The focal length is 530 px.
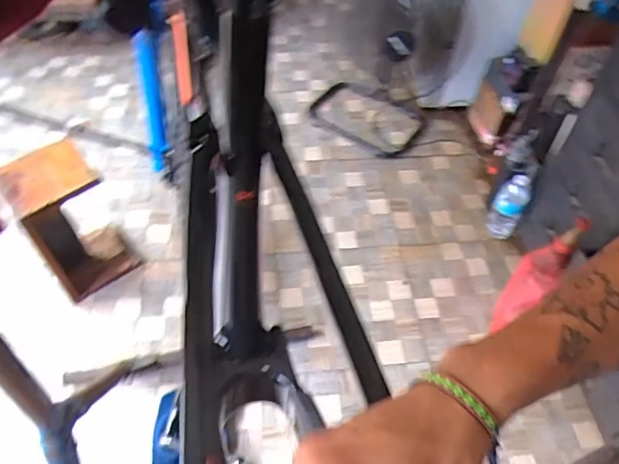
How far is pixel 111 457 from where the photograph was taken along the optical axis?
1351 mm

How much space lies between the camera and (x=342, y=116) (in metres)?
2.053

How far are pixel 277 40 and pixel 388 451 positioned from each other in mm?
2237

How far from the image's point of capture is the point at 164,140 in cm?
105.2

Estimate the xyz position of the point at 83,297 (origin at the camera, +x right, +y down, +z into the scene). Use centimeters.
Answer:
(-63.3, 18.3, 148.6)

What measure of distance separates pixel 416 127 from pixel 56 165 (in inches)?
53.53

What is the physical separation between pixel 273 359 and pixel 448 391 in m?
0.306

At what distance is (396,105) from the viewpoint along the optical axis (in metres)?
2.122

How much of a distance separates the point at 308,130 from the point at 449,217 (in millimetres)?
610

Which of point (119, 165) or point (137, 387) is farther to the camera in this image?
point (119, 165)

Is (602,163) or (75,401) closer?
(75,401)

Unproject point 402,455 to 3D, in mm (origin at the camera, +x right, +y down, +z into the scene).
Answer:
(44, 106, 250)

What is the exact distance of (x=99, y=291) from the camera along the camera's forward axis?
4.927ft

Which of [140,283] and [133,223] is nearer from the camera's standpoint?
[140,283]

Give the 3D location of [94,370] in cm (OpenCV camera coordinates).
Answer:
(-56.5, 36.4, 139.3)

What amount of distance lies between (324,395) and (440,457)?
1.185 m

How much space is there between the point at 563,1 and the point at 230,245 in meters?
1.470

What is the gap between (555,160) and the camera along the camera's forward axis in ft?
5.046

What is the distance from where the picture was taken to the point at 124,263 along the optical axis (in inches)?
61.60

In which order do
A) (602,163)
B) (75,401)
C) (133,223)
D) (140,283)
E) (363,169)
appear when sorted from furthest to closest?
(363,169)
(133,223)
(140,283)
(602,163)
(75,401)

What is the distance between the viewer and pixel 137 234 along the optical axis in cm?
165.7

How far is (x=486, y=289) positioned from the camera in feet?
5.347

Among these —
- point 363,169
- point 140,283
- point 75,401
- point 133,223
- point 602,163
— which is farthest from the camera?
point 363,169
